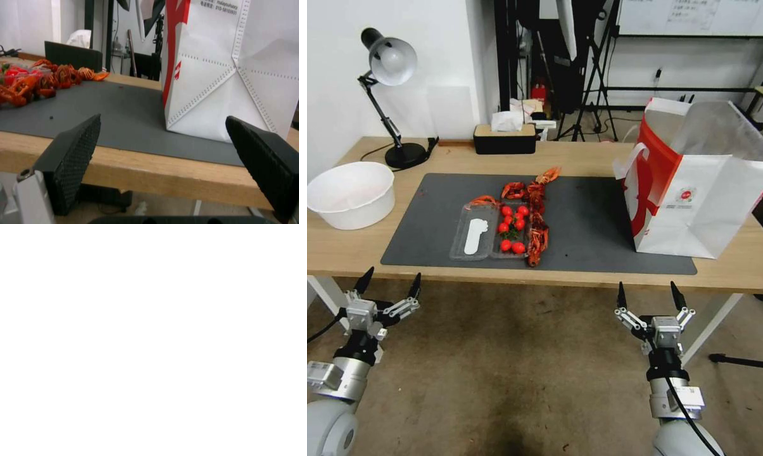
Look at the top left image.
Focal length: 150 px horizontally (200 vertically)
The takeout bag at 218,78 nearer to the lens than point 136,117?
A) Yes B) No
A)
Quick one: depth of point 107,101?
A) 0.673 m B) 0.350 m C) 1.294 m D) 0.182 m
B)
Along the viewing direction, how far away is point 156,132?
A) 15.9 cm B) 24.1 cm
B)
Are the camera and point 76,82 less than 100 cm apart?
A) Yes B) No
A)
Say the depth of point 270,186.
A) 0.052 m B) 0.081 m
B)
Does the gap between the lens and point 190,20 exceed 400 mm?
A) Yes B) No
B)
